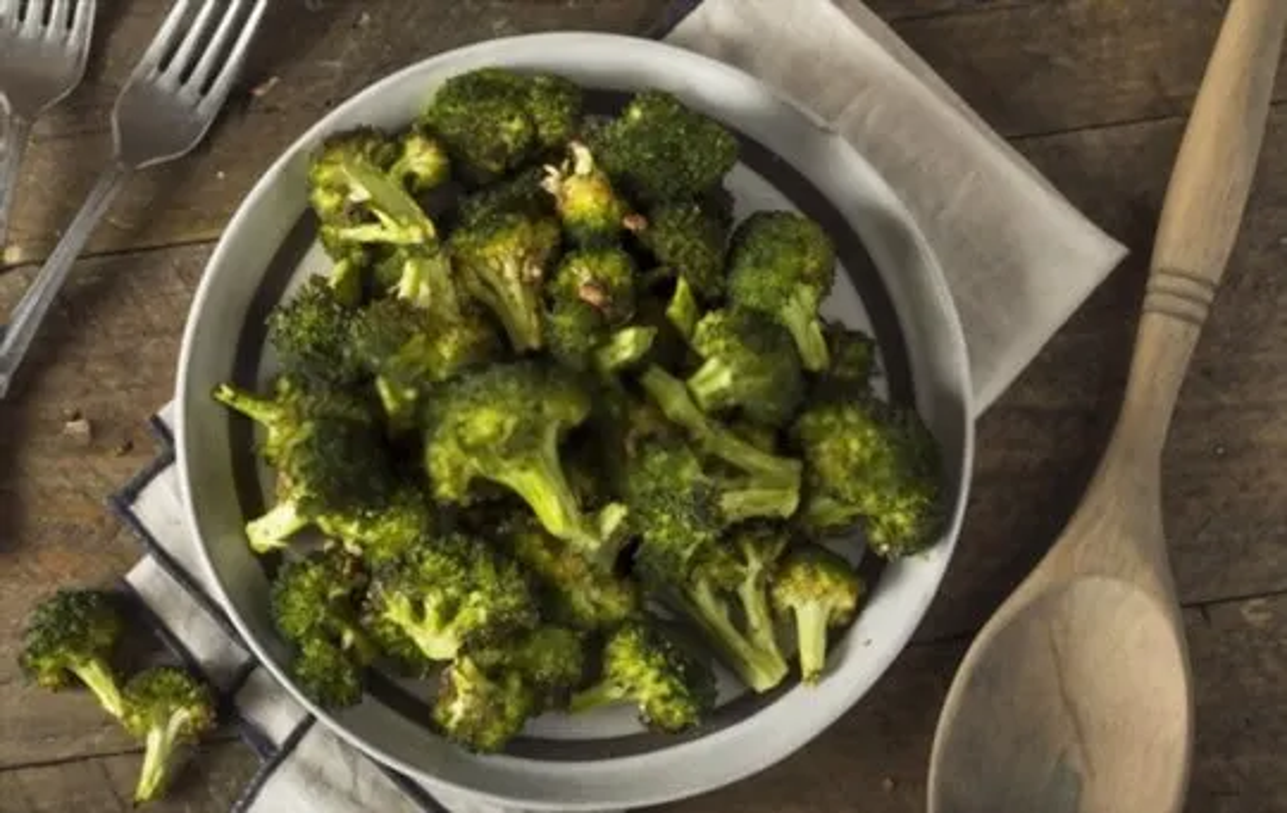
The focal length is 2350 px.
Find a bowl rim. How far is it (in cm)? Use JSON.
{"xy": [625, 761], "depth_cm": 66.7}
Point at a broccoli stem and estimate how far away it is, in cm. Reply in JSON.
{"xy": [716, 432], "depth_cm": 63.3}
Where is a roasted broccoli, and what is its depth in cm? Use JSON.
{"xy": [518, 447], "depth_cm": 61.4}
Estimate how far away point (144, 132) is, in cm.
69.7
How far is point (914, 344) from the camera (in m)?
0.674
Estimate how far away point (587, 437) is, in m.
0.645
